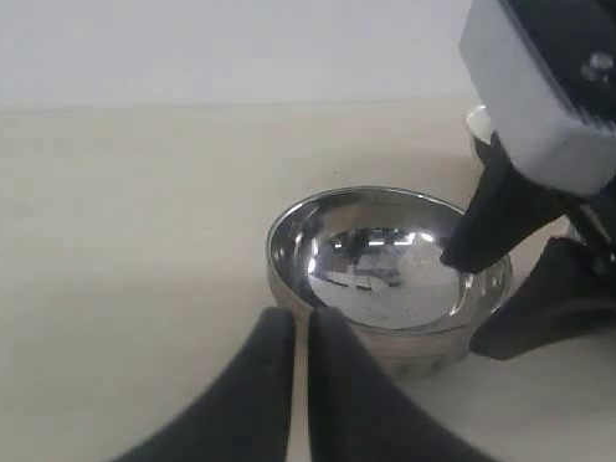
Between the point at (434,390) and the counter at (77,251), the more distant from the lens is the counter at (77,251).
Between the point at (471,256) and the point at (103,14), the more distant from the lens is the point at (103,14).
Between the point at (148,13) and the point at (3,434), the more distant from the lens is the point at (148,13).
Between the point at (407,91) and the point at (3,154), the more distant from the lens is the point at (407,91).
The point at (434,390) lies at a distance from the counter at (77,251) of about 27.2 cm.
